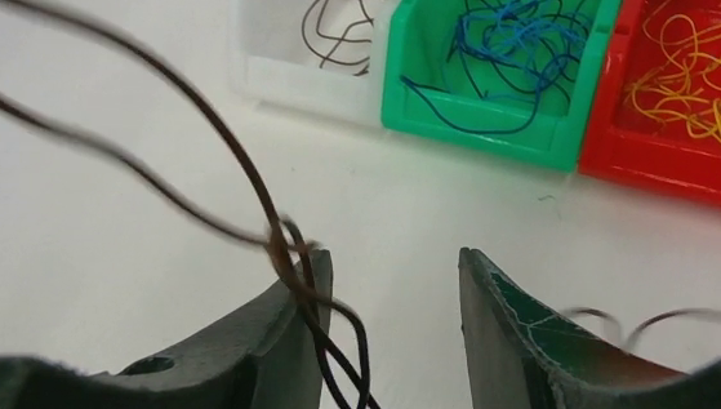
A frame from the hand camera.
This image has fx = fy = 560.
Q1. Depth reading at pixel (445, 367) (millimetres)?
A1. 293 millimeters

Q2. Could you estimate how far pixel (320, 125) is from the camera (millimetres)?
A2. 397 millimeters

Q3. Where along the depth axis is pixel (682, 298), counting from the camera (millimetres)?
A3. 279 millimeters

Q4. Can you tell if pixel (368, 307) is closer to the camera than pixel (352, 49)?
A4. yes

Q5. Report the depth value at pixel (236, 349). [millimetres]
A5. 83 millimeters

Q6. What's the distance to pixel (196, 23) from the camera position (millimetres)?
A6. 489 millimeters

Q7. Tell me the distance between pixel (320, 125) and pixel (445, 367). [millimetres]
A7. 190 millimeters

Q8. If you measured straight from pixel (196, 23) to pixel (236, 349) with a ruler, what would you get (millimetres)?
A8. 460 millimeters

